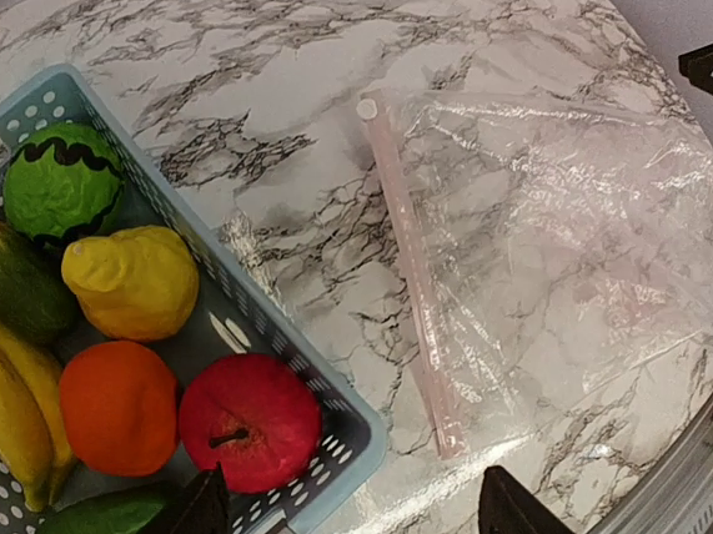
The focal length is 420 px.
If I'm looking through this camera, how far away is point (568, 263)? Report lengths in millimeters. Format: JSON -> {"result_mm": 325}
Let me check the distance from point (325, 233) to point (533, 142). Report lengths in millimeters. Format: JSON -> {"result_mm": 216}
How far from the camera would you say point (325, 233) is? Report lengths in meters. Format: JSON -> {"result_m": 0.289}
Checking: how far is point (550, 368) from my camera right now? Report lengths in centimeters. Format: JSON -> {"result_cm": 29.6}
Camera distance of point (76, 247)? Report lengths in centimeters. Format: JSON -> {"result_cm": 16.8}
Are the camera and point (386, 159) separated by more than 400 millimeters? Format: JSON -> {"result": false}
